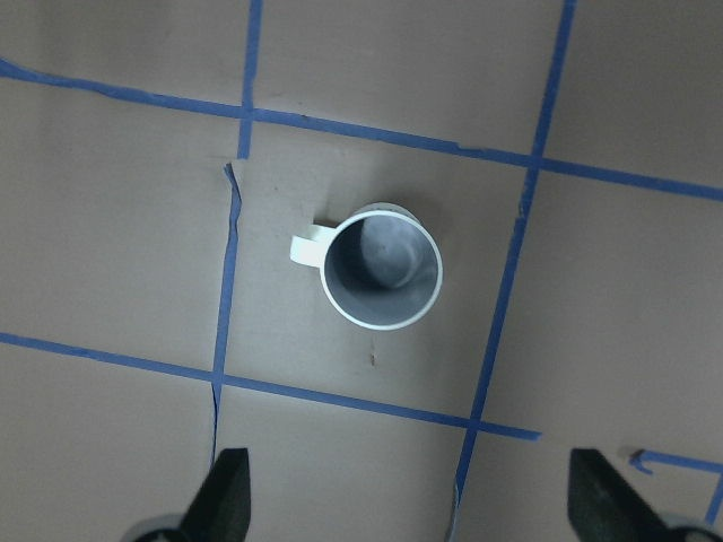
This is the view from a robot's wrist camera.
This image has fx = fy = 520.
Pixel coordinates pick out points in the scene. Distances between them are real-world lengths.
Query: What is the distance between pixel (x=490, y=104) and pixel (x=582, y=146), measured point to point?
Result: Roughly 3.2 in
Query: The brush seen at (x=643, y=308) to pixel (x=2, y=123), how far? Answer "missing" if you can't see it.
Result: missing
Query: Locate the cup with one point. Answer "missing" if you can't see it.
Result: (x=382, y=269)
